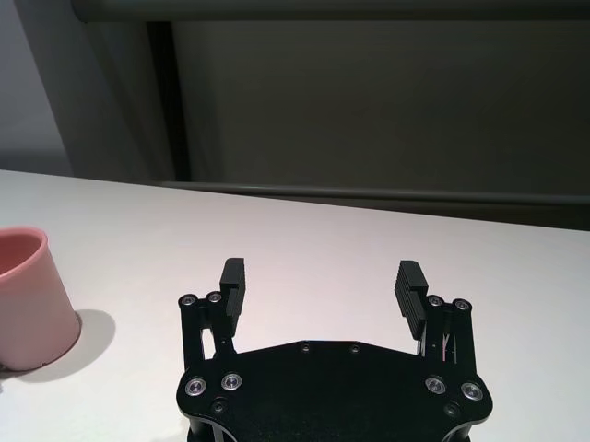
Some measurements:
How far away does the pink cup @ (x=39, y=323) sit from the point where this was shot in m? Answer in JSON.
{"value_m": 0.239}
